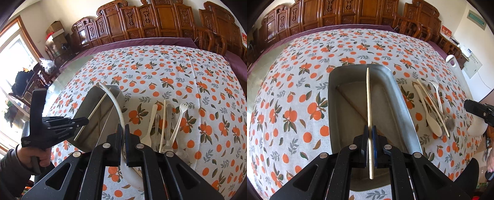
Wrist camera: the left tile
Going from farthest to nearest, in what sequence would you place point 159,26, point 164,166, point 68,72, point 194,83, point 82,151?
1. point 159,26
2. point 68,72
3. point 194,83
4. point 82,151
5. point 164,166

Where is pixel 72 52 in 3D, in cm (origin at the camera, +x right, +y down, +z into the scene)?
(-103.7, -105.9, 153.4)

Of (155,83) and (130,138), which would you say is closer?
(130,138)

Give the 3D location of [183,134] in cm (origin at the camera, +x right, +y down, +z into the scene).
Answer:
(15.1, 7.7, 19.2)

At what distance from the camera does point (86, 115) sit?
312 millimetres

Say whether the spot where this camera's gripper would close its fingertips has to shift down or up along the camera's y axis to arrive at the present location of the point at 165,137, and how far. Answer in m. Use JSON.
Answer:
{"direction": "down", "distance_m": 0.047}

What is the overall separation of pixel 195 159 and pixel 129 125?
0.202 meters

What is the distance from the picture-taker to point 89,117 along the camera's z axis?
269 millimetres

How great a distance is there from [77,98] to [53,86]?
0.503 meters

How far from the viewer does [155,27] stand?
2.730 feet

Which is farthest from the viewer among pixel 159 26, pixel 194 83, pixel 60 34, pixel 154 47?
pixel 60 34

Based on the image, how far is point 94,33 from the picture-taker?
1214mm

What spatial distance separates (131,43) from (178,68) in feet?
2.740

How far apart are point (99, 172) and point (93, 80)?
45.9cm

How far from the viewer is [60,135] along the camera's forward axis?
0.143 meters

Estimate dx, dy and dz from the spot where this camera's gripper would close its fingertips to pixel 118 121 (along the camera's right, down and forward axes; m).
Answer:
(-0.014, 0.012, 0.130)

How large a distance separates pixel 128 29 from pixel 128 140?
1.382 metres

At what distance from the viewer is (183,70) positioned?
0.315m

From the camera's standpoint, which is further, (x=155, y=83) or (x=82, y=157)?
(x=155, y=83)

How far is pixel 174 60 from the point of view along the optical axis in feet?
1.200

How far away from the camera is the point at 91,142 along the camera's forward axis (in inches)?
10.22

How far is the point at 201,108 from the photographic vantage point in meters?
0.209

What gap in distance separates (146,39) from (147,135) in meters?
1.107

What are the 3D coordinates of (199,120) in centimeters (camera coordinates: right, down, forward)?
(20.7, 4.5, 19.3)

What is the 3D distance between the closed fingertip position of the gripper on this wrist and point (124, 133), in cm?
1.9

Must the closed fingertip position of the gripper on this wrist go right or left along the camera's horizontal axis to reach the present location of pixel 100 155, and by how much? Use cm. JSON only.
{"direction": "left", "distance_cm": 1.9}

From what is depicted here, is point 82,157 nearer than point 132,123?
Yes
